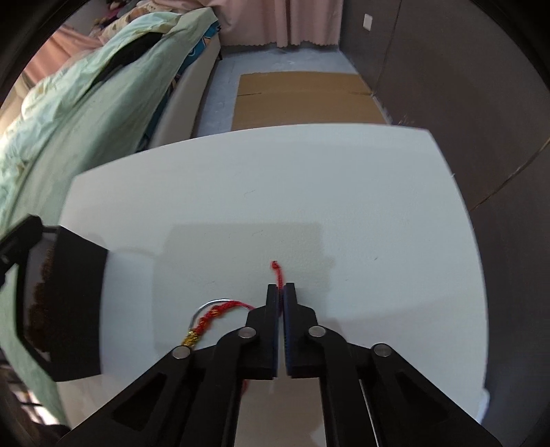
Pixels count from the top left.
### How far back from the lens is pixel (426, 102)? Round it.
Approximately 47 centimetres.

### is pixel (138, 347) behind pixel (139, 212) depth-wise
Nope.

### At what distance from the camera does pixel (255, 242) appear? Round it.
Approximately 14 centimetres.

### Distance from camera: which is greater, pixel (219, 283) or pixel (318, 347)?
Pixel (219, 283).

### Give me the depth of pixel (311, 218). Round it.
Approximately 14 centimetres.

